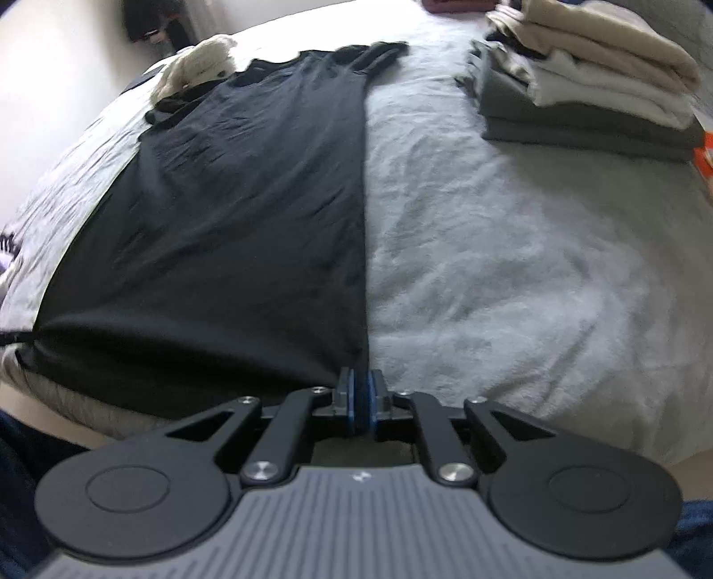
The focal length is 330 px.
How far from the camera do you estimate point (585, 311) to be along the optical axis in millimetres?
163

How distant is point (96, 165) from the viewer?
542 mm

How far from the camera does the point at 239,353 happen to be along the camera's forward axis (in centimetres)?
19.7

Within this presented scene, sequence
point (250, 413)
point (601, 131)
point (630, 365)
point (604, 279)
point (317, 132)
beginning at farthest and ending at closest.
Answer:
point (317, 132), point (601, 131), point (604, 279), point (630, 365), point (250, 413)

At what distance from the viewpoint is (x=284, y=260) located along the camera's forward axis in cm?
23.5

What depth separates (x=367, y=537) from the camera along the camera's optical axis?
0.041 metres

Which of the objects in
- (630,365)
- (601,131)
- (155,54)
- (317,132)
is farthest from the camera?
(155,54)

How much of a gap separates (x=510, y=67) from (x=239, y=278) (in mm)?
307

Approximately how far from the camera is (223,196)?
0.988 ft

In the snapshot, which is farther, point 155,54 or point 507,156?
point 155,54

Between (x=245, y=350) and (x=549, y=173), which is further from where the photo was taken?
(x=549, y=173)

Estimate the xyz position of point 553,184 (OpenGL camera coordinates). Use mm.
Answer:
(157, 91, -223)

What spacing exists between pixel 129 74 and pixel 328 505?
3.027m

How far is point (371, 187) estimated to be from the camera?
0.850ft

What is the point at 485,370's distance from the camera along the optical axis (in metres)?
0.161

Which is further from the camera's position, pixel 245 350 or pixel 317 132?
pixel 317 132

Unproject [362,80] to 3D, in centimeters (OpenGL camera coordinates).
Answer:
(0.5, 29.7, -38.7)

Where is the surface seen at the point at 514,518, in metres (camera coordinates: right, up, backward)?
(0.026, -0.037, -0.041)

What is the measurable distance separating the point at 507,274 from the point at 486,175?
0.099 metres

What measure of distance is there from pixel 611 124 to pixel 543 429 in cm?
30.0

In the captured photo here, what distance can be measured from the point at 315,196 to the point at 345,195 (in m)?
0.026

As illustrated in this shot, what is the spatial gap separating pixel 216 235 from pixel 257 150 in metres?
0.126

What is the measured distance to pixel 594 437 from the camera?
131 mm
